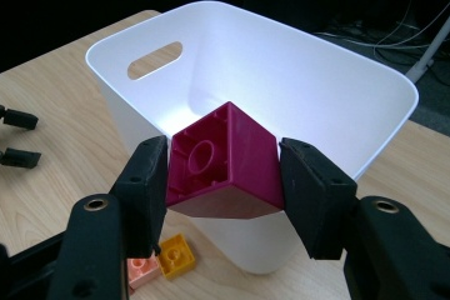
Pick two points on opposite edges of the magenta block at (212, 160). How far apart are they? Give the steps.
True span ≈ 4.1 cm
Edge pixels: (170, 160), (278, 160)
Span in pixels = 278 - 170 = 108 px
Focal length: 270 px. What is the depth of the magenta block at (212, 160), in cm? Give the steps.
Depth = focal length × true span / span in pixels = 270 × 4.1 / 108 = 10.2 cm
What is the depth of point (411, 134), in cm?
37.1
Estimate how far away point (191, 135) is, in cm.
10.3
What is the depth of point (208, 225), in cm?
25.1
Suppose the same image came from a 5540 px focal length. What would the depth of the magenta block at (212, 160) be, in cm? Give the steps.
Depth = focal length × true span / span in pixels = 5540 × 4.1 / 108 = 210.3 cm
